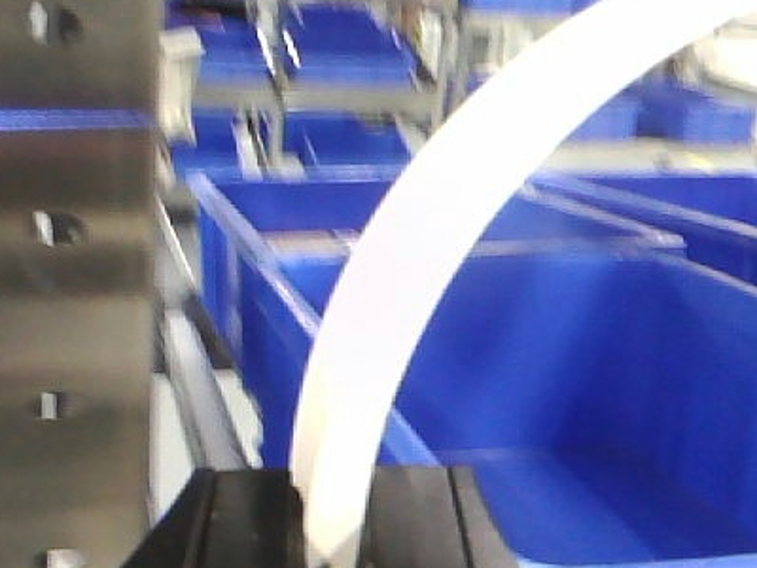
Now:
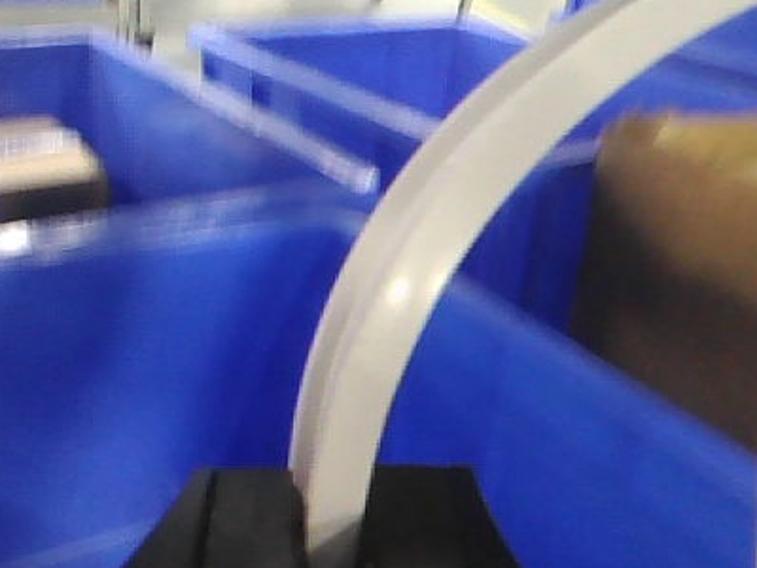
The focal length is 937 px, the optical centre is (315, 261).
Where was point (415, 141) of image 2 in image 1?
[714, 228]
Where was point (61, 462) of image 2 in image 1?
[466, 391]
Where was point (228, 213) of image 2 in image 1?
[578, 246]
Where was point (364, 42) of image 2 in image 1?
[664, 183]
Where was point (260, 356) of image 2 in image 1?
[596, 344]
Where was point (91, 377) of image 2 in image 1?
[490, 336]
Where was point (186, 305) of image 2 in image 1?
[551, 298]
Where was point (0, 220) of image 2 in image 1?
hidden
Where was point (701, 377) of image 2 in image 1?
out of view
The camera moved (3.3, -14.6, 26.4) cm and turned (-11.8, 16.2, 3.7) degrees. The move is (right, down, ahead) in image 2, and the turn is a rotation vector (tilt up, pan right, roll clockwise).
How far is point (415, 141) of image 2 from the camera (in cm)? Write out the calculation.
Same point in image 1: (714, 228)
Lens distortion: small
Corrected for the turn = (714, 228) rotated by (11.8, -16.2, -3.7) degrees = (426, 23)
Shift in y = 23 - 141 = -118 px
Pixels from centre = 23 - 261 = -238 px
Depth = (focal length * move down - pixels from centre * move ahead) / shift = (937 * (-14.6) - (-238) * 26.4) / (-118) = (-13680.2 - (-6283.2)) / (-118) = -7397 / (-118) = 62.7 cm
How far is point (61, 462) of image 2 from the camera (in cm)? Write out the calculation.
Same point in image 1: (466, 391)
Lens distortion: small
Corrected for the turn = (466, 391) rotated by (11.8, -16.2, -3.7) degrees = (200, 194)
Shift in y = 194 - 462 = -268 px
Pixels from centre = 194 - 261 = -67 px
Depth = (focal length * move down - pixels from centre * move ahead) / shift = (937 * (-14.6) - (-67) * 26.4) / (-268) = (-13680.2 - (-1768.8)) / (-268) = -11911.4 / (-268) = 44.4 cm
